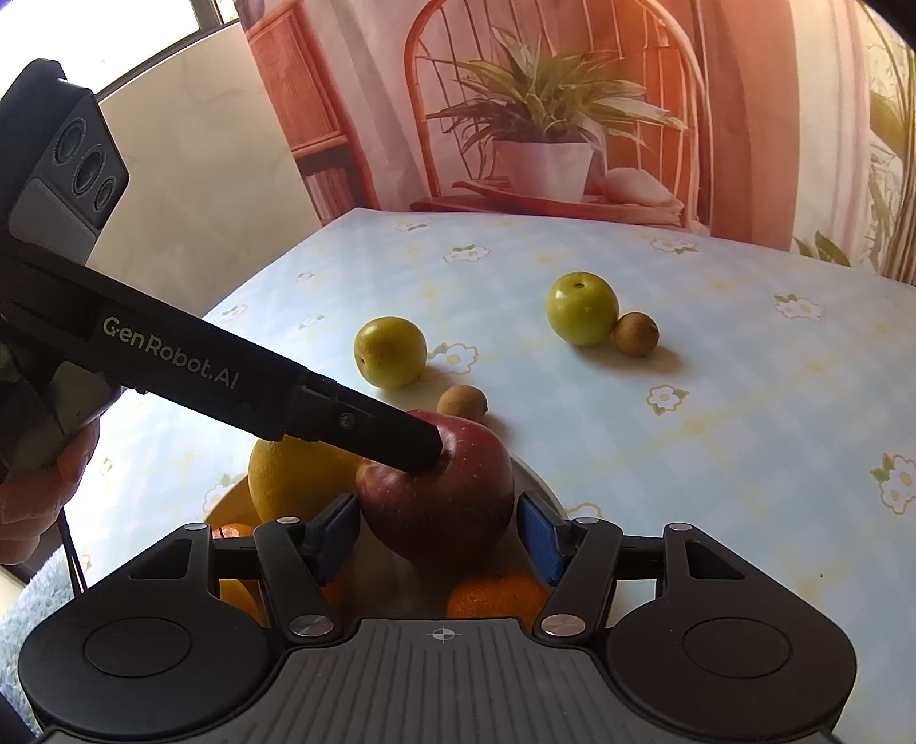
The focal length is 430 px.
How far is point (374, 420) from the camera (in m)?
0.126
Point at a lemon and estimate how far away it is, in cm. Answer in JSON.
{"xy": [293, 476], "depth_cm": 17.4}
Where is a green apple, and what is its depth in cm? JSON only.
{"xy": [583, 308], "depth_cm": 24.3}
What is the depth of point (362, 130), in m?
0.594
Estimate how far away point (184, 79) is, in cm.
64.7
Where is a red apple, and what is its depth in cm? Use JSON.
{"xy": [450, 515], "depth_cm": 12.6}
